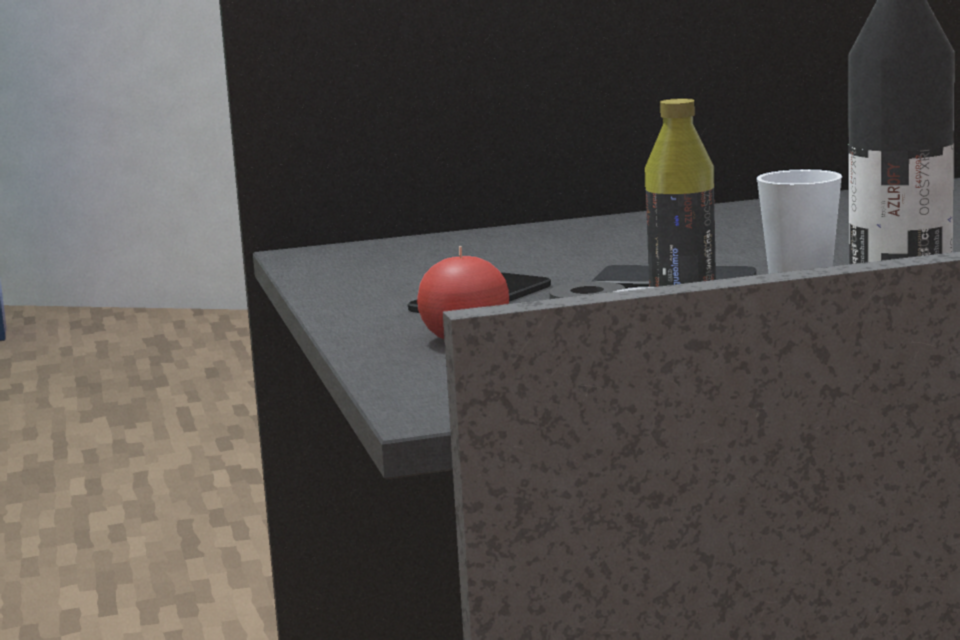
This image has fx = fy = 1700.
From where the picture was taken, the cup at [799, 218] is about 1.55 m away.
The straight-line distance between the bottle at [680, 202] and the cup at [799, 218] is 0.12 m.
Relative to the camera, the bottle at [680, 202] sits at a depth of 1.52 m.
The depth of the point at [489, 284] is 1.48 m.
